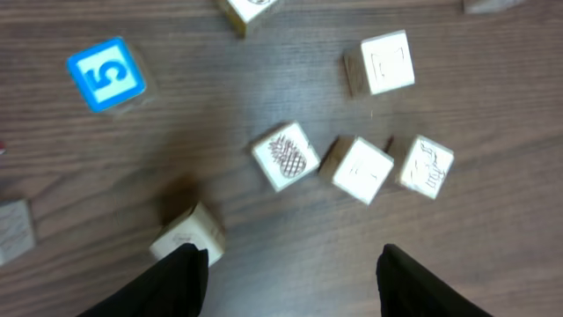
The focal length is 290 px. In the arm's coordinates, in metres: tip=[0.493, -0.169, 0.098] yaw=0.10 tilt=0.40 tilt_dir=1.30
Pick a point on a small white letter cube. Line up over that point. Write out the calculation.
Small white letter cube: pixel (356, 167)
Spot straight below the gripper: (258, 196)
Gap right in the image ≈ 0.058 m
Gap up in the image ≈ 0.022 m
Image right, in the arm's axes = (cos(yaw), sin(yaw)) = (cos(0.10), sin(0.10)) = (0.995, 0.100)
Image up, in the arm's axes = (-sin(yaw), cos(yaw)) = (-0.100, 0.995)
Move = gap right × image right + gap up × image up = 0.058 × (0.995, 0.100) + 0.022 × (-0.100, 0.995) = (0.056, 0.028) m
Target = tip + move = (0.493, -0.169) + (0.056, 0.028) = (0.549, -0.141) m
Distance to move = √(0.056² + 0.028²) = 0.063 m
Lined up before moving (within 0.02 m)? 0.063 ≥ 0.02, so no
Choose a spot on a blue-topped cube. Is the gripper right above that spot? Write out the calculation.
Blue-topped cube: pixel (104, 70)
Spot straight below the gripper: (258, 196)
Gap right in the image ≈ -0.081 m
Gap up in the image ≈ 0.074 m
Image right, in the arm's axes = (cos(yaw), sin(yaw)) = (cos(0.10), sin(0.10)) = (0.995, 0.100)
Image up, in the arm's axes = (-sin(yaw), cos(yaw)) = (-0.100, 0.995)
Move = gap right × image right + gap up × image up = -0.081 × (0.995, 0.100) + 0.074 × (-0.100, 0.995) = (-0.088, 0.066) m
Target = tip + move = (0.493, -0.169) + (-0.088, 0.066) = (0.405, -0.103) m
Distance to move = √((-0.088)² + 0.066²) = 0.110 m
Lined up (within 0.02 m)? 0.110 ≥ 0.02, so no
